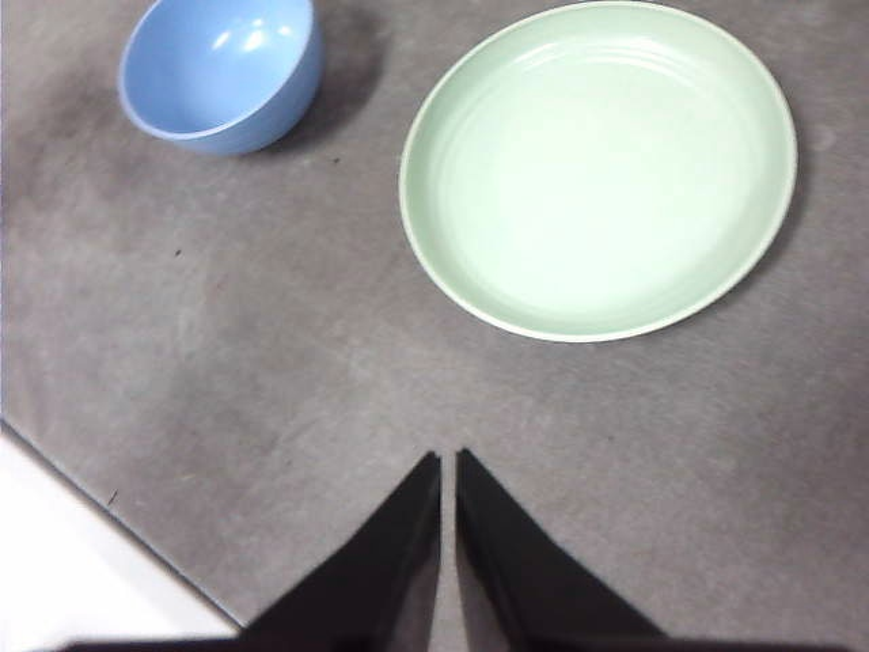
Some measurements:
Q1. is the robot's hand on the left or right of the blue bowl @ (219, 78) in this shot?
A1. Right

Q2. Horizontally, relative to the green plate @ (599, 166), is the blue bowl @ (219, 78) left or right in the picture?
A2. Left

Q3. Hey, if I nudge the gripper 0.48 meters forward, are the fingertips going to end up past the blue bowl @ (219, 78)?
A3. Yes

